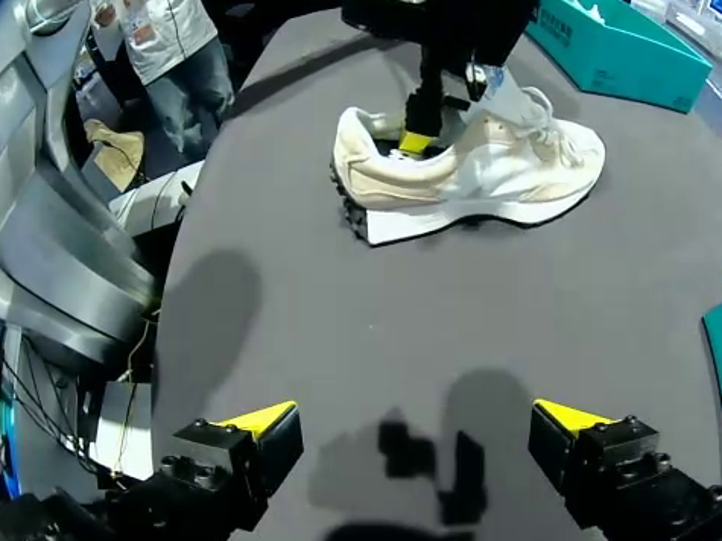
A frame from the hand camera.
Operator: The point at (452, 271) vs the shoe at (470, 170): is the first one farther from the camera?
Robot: Yes
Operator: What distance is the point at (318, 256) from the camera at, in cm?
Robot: Somewhere near 31.8 centimeters.
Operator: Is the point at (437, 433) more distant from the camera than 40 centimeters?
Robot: No
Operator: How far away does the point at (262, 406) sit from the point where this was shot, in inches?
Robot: Its depth is about 10.2 inches.
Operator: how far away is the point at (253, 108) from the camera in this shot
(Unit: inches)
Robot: I'd estimate 19.5 inches.
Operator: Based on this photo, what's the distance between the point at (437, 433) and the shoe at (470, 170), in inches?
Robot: They're about 8.2 inches apart.
